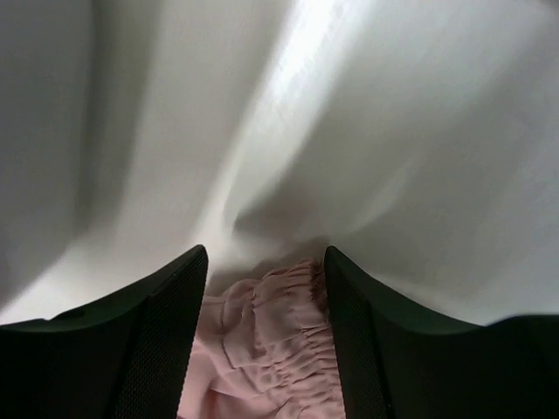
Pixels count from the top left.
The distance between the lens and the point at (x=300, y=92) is 11.6 centimeters.
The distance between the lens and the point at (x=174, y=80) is 13.0 centimeters.
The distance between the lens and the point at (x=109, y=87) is 14.0 centimeters.
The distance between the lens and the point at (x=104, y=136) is 15.6 centimeters.
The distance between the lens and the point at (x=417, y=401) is 5.8 centimeters.
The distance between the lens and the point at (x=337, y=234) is 14.1 centimeters.
